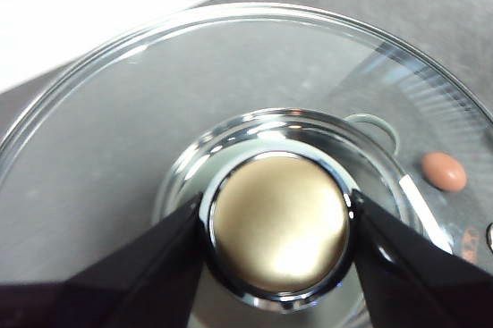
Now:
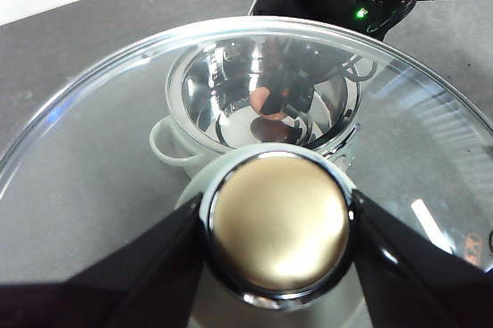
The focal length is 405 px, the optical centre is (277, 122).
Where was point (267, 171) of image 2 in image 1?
moved
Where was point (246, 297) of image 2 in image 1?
moved
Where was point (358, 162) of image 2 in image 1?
hidden
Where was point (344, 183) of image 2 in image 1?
moved
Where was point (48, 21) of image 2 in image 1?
out of view
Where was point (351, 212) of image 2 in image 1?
on the gripper
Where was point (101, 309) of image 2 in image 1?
on the gripper
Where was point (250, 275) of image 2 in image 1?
moved
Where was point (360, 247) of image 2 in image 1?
on the gripper
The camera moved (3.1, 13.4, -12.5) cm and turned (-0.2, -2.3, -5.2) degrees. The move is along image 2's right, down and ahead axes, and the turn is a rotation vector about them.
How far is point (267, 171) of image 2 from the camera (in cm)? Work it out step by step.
Match in image 1: it moved, so can't triangulate
Depth ~ 11.1 cm
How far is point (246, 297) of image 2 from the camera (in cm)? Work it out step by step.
Match in image 1: it moved, so can't triangulate
Depth ~ 10.0 cm
